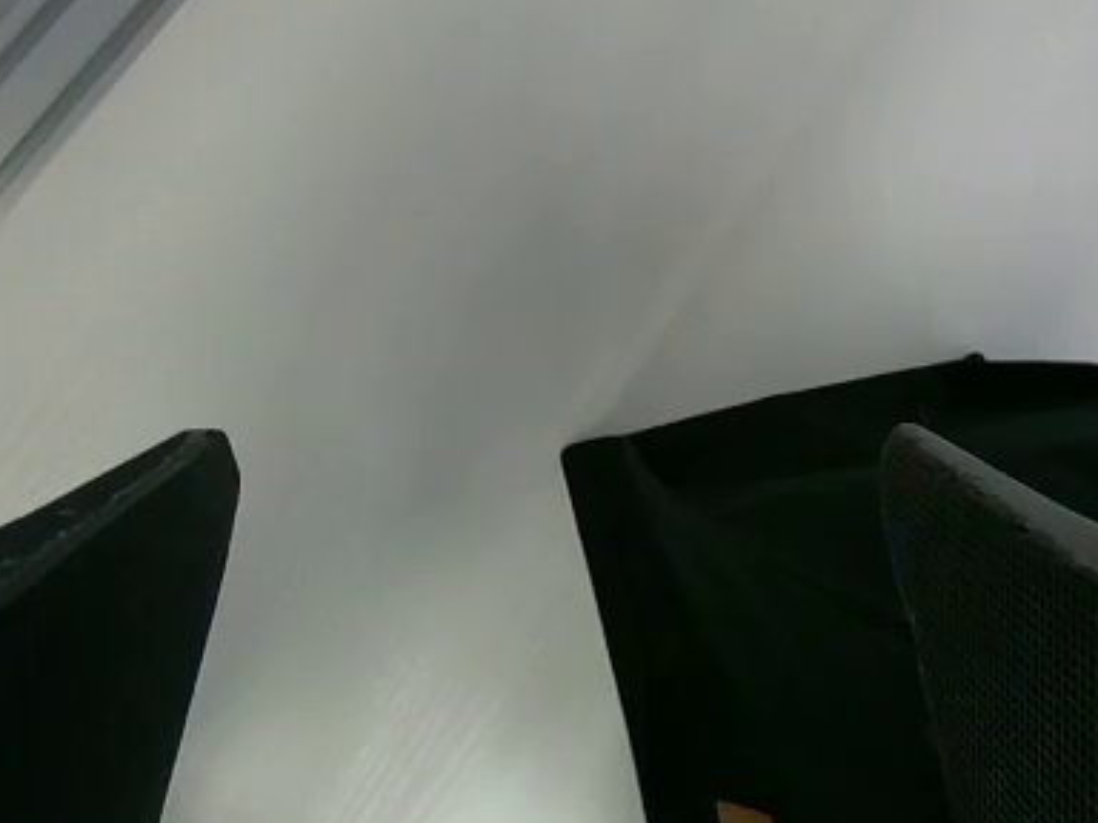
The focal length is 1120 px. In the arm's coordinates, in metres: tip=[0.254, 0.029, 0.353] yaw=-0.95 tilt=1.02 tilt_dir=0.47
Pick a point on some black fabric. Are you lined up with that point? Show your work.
Black fabric: at (733, 524)
Spot straight below the gripper: (369, 462)
Gap right in the picture ≈ 0.149 m
Gap up in the picture ≈ -0.027 m
Picture right, in the arm's axes = (cos(yaw), sin(yaw)) = (cos(-0.95), sin(-0.95)) = (0.582, -0.813)
Picture up, in the arm's axes = (-sin(yaw), cos(yaw)) = (0.813, 0.582)
Move = gap right × picture right + gap up × picture up = 0.149 × (0.582, -0.813) + (-0.027) × (0.813, 0.582) = (0.065, -0.137) m
Target = tip + move = (0.254, 0.029) + (0.065, -0.137) = (0.319, -0.108) m
Distance to move = √(0.065² + (-0.137)²) = 0.152 m
Lined up (within 0.02 m)? 0.152 ≥ 0.02, so no
